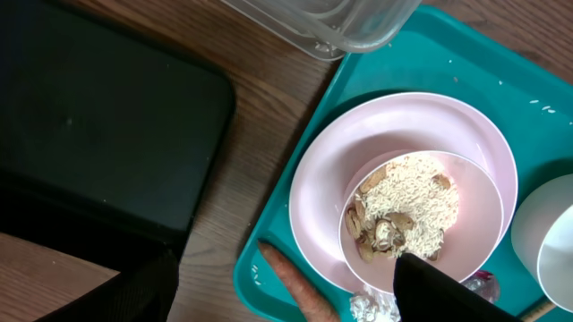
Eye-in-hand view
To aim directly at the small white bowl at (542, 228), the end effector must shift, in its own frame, down.
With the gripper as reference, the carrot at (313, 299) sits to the right.
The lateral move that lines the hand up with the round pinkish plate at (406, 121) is 4 in to the right.
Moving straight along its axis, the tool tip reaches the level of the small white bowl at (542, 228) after 4 in.
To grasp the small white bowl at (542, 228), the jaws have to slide right.
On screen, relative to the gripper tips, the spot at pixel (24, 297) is lower.
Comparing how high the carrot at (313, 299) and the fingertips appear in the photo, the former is lower.
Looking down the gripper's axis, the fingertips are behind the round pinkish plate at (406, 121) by 6 in.
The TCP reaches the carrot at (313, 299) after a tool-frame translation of 1 in to the right, 6 in down and 5 in forward.
